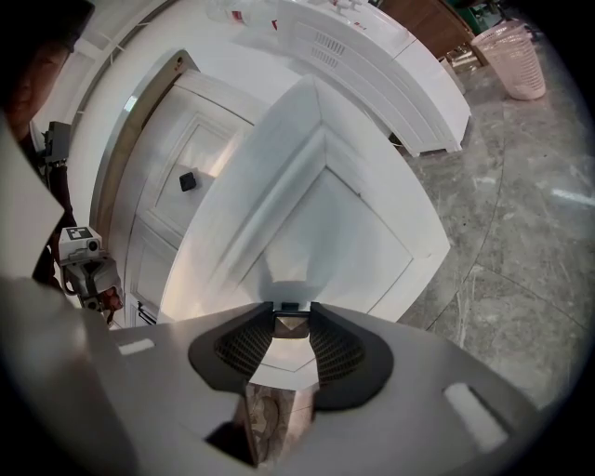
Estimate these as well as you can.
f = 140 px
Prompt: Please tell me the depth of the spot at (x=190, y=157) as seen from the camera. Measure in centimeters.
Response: Depth: 20.9 cm.

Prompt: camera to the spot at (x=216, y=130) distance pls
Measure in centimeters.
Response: About 20.5 cm.

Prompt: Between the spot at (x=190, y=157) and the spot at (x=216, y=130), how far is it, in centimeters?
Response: Close to 7.0 cm.

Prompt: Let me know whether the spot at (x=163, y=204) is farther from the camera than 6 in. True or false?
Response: true

